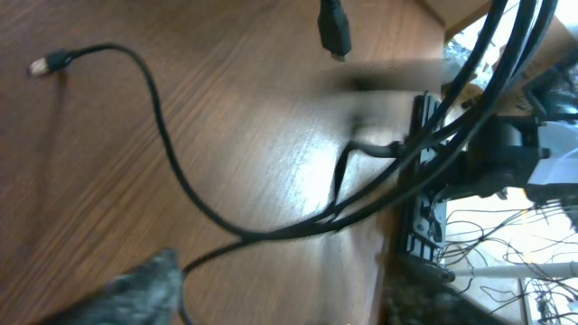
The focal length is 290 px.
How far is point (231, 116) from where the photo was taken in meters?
0.354

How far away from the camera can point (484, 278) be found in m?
1.548

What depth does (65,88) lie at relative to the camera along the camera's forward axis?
274mm

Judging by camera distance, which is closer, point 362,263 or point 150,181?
point 150,181

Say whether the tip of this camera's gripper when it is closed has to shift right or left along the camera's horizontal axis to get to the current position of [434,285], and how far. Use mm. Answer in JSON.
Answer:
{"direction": "right", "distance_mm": 38}

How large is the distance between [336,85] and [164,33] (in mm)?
257

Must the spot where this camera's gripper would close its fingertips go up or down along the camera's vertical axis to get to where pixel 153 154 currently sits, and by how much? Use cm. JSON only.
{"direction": "up", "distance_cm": 4.2}

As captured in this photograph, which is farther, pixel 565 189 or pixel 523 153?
pixel 565 189

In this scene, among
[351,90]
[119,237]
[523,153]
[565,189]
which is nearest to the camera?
[119,237]

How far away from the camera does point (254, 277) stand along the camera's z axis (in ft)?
0.998

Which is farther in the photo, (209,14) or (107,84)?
(209,14)

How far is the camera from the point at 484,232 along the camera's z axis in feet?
5.127

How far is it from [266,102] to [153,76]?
138 mm

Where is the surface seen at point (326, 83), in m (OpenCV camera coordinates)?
(0.058, -0.125, 0.461)

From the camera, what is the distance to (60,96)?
10.62 inches

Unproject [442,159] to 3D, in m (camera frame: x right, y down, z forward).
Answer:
(0.227, -0.006, 0.433)

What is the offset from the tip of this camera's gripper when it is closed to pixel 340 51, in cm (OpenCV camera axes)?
(3.5, -10.8, 10.0)

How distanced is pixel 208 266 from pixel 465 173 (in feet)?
1.126

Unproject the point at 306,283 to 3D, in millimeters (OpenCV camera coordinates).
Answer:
(19, 137, 331)

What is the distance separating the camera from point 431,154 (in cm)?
48.4

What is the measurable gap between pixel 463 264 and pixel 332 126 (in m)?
1.587

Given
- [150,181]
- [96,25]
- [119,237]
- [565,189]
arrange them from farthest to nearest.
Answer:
[565,189]
[96,25]
[150,181]
[119,237]

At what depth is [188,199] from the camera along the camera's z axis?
29.7 cm

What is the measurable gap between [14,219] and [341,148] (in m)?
0.360

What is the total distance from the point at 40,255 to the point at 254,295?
0.607ft

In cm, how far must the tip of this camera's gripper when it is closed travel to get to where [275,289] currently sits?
23.9

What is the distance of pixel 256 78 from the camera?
392 millimetres
